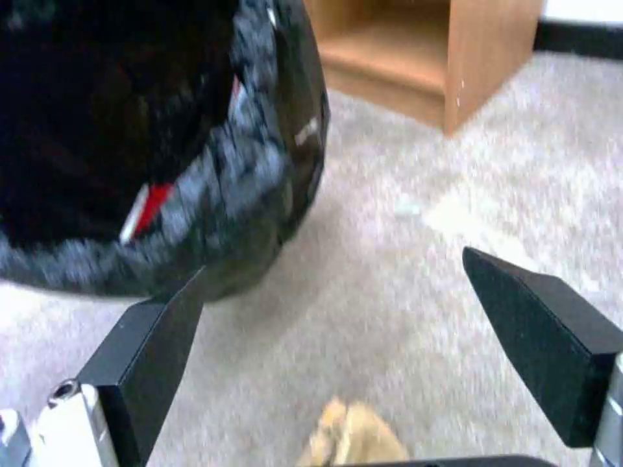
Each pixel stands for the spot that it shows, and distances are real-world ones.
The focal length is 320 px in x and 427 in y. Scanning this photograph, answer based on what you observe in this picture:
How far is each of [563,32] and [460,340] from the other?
605 millimetres

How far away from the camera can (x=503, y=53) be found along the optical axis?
1.949ft

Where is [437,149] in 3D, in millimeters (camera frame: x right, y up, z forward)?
(215, 102, 549)

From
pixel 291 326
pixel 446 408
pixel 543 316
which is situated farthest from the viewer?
pixel 291 326

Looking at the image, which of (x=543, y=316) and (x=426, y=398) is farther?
(x=426, y=398)

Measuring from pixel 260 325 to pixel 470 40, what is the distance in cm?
46.4

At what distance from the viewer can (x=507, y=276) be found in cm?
10.0

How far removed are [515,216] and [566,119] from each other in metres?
0.216

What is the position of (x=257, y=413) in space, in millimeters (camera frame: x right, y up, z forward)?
(-57, -148, 341)

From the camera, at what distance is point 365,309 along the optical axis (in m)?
0.389

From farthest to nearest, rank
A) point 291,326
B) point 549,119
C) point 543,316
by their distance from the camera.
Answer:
point 549,119, point 291,326, point 543,316

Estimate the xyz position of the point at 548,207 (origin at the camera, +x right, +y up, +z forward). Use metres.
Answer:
(0.315, 0.022, 0.422)

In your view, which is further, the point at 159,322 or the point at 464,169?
the point at 464,169

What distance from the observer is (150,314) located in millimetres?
95

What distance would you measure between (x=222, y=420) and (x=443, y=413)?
8.95 inches

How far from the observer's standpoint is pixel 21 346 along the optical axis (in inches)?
18.10

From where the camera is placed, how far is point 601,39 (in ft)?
1.978

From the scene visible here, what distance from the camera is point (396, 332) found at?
0.361m

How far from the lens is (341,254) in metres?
0.450

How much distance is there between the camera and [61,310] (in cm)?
48.6

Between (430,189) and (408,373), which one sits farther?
(430,189)

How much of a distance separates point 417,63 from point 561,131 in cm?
25.2

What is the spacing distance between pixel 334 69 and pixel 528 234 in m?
0.496
